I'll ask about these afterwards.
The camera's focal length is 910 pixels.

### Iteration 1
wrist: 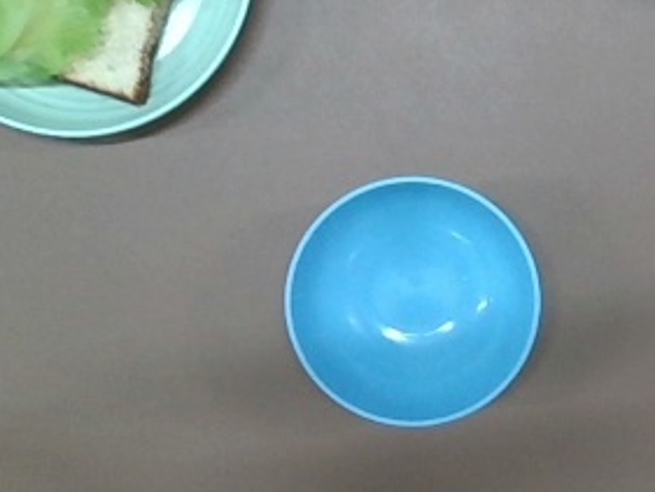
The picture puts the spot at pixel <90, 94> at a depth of 531 mm.

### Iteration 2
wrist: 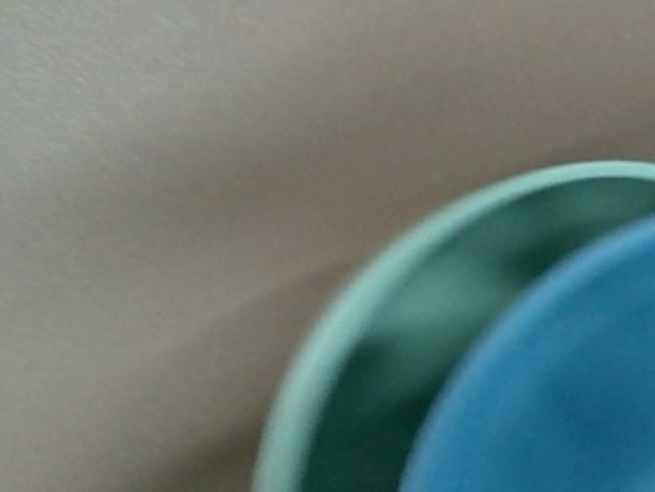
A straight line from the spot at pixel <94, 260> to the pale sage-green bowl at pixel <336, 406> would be 66 mm long.
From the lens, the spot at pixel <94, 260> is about 219 mm away.
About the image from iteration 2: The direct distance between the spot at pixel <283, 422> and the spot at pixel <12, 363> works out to 67 mm.
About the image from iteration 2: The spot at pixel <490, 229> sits 203 mm from the camera.
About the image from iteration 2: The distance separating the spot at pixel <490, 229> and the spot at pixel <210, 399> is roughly 81 mm.
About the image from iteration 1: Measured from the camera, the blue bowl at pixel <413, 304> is 512 mm away.
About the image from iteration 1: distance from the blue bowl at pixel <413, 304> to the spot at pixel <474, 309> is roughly 35 mm
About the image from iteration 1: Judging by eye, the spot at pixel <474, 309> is 503 mm from the camera.
